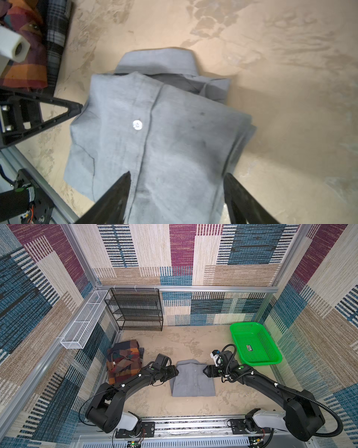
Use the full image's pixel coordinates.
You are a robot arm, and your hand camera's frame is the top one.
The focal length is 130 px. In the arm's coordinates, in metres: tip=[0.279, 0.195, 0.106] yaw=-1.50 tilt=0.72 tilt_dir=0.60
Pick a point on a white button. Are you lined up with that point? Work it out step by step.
White button: pixel (137, 124)
Going straight down, the gripper lands at: (193, 165)
Offset right in the picture ≈ -0.066 m
Offset up in the picture ≈ 0.043 m
Picture right, in the arm's axes = (cos(yaw), sin(yaw)) = (cos(-1.50), sin(-1.50)) = (0.071, -0.997)
Picture up, in the arm's axes = (-sin(yaw), cos(yaw)) = (0.997, 0.071)
Move = offset right * picture right + offset up * picture up = -0.066 * (0.071, -0.997) + 0.043 * (0.997, 0.071) = (0.038, 0.069) m
New position = tip + move = (0.279, 0.195) + (0.038, 0.069) = (0.317, 0.264) m
Length of the move = sqrt(0.038^2 + 0.069^2) = 0.079 m
Lined up (within 0.02 m)? 0.079 >= 0.02, so no
